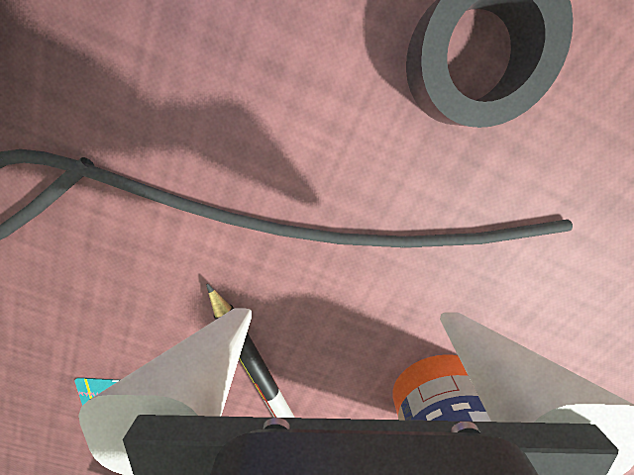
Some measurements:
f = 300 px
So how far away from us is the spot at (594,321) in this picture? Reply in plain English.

Somewhere near 16.8 centimeters.

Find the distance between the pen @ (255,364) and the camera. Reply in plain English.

Close to 16.7 centimeters.

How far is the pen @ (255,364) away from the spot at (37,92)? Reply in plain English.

Close to 15.9 centimeters.

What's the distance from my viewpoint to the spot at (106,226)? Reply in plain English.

Its depth is about 14.5 centimeters.

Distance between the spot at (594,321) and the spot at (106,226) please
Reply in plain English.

Close to 26.4 centimeters.

